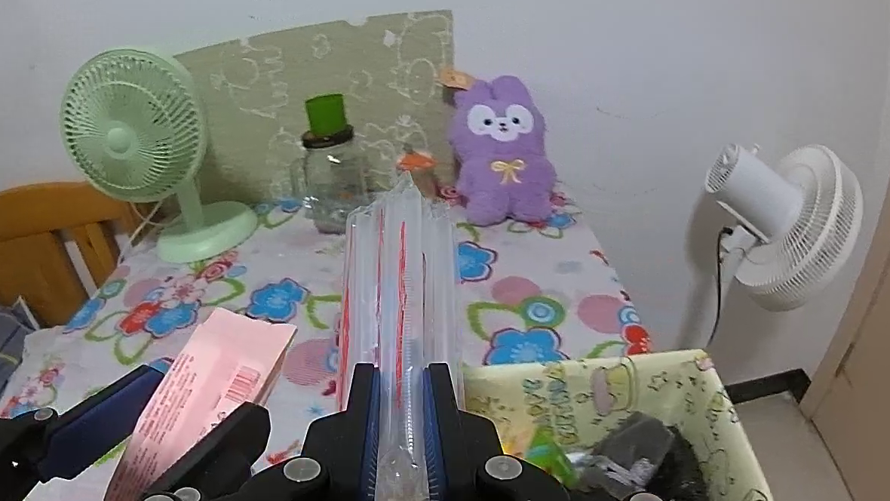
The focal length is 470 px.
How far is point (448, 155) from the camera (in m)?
0.723
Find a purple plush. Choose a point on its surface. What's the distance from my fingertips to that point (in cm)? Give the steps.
Where the fingertips would meet: pixel (401, 389), depth ≈ 12.9 cm
Purple plush: pixel (496, 133), depth ≈ 59.4 cm
Forward = object depth - fingertip depth = 59.4 - 12.9 = 46.5 cm
Right of the fingertips ≈ 13.0 cm
Down from the fingertips ≈ -20.6 cm
Straight-line distance = √(forward² + right² + down²) = √(46.5² + 13.0² + (-20.6)²) = 52.5 cm
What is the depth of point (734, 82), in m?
0.607
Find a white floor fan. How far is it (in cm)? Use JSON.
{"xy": [768, 246], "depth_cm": 55.8}
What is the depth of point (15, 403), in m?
0.392
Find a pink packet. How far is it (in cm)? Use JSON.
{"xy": [228, 365], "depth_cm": 14.2}
